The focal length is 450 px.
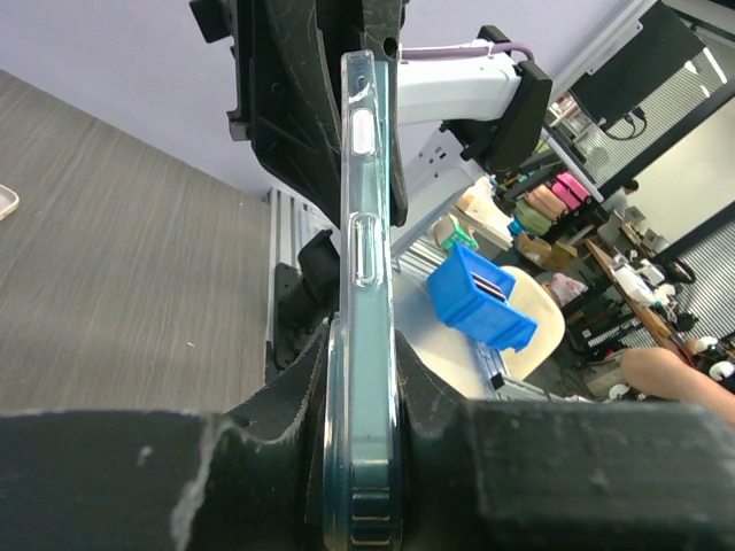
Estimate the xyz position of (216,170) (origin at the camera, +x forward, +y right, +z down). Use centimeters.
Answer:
(79.0, -26.8, -18.9)

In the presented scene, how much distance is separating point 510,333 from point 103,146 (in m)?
0.813

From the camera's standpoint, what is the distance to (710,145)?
13.686 feet

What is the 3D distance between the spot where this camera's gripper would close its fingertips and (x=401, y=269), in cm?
82.4

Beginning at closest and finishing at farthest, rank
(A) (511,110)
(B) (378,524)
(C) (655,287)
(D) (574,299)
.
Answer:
1. (B) (378,524)
2. (A) (511,110)
3. (C) (655,287)
4. (D) (574,299)

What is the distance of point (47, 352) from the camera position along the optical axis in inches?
16.11

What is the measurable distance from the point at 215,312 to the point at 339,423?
20.68 inches

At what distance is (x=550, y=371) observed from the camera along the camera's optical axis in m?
3.472

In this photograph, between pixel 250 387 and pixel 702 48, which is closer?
pixel 250 387

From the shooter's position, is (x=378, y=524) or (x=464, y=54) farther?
(x=464, y=54)

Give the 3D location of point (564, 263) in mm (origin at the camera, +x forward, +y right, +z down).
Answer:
(4255, 1854, -138)

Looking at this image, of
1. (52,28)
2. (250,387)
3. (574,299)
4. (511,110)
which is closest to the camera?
(511,110)

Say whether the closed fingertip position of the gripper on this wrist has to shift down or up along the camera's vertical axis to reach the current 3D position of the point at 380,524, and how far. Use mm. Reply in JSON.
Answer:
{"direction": "down", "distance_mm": 21}

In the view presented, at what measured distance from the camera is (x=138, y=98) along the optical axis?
27.20 inches

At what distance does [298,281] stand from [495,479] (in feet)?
2.218

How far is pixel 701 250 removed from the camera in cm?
374.8

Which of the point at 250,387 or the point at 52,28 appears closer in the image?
the point at 250,387

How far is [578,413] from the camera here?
0.034 meters

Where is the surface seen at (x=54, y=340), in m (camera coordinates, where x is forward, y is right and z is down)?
(0.421, -0.297, 0.059)

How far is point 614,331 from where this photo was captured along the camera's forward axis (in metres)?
3.738

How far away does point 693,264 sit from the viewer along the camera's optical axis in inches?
148.02

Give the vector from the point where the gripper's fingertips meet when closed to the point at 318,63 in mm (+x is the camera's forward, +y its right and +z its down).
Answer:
(36, -17, -107)

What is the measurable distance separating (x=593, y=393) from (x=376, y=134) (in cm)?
407.6

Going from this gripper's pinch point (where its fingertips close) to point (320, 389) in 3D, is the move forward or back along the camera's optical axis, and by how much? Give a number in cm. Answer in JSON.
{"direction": "back", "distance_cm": 5.7}

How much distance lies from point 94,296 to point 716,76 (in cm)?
531.1

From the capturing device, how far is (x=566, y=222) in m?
4.276

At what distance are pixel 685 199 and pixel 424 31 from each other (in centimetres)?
465.4
